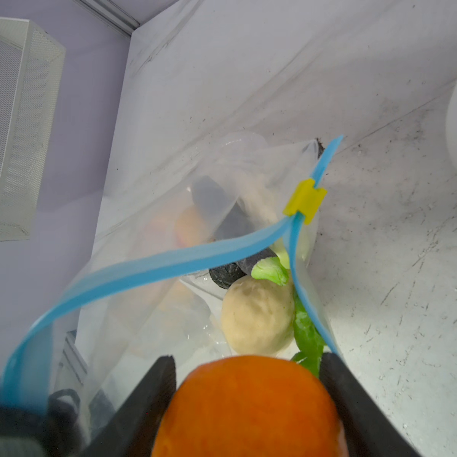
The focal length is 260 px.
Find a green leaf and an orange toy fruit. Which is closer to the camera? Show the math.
Green leaf: pixel (268, 270), depth ≈ 17.3 cm
Orange toy fruit: pixel (251, 405), depth ≈ 6.8 cm
Comparison: 6.8 < 17.3
Closer: orange toy fruit
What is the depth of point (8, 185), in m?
0.40
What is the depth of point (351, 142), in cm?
24.0
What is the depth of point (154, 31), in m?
0.53
